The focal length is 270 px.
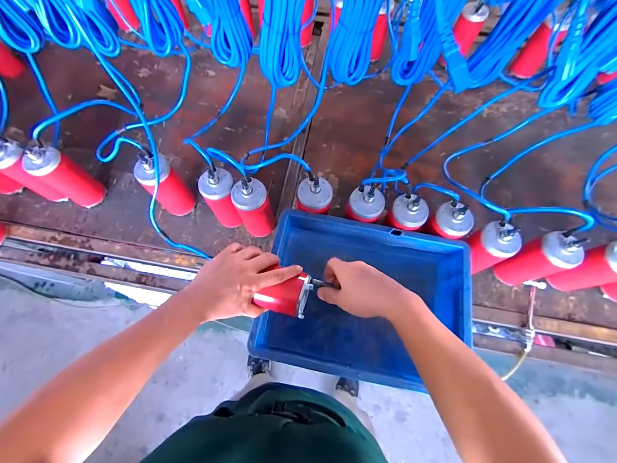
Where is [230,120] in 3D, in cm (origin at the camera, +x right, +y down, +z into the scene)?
(-23.6, -33.6, 83.2)

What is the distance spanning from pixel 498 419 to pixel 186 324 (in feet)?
1.26

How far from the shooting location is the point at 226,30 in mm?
476

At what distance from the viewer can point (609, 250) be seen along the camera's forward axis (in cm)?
55.1

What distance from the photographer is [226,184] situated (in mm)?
588

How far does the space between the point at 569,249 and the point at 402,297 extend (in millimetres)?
406

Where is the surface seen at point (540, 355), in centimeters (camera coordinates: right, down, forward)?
(52.5, 28.1, 62.0)

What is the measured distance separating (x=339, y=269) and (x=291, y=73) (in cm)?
36.9

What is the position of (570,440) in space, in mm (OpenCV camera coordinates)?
(1128, 901, 1180)

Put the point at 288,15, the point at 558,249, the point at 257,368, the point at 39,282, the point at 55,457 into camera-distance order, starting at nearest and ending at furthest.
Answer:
the point at 55,457 < the point at 288,15 < the point at 558,249 < the point at 257,368 < the point at 39,282

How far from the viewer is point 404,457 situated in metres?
1.18

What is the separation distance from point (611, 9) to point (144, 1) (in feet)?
2.21

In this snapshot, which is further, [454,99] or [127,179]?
[454,99]

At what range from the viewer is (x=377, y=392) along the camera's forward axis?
1269mm

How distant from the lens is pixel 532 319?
64.1cm

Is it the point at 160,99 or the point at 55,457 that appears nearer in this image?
the point at 55,457

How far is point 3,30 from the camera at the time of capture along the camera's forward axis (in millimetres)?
494

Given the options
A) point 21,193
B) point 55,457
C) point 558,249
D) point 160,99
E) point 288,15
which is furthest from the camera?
point 160,99

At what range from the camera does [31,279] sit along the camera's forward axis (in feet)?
4.67

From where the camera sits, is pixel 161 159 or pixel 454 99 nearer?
pixel 161 159

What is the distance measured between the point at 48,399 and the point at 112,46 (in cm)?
58.7

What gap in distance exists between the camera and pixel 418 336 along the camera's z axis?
347 mm

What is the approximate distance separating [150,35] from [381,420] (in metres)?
1.54
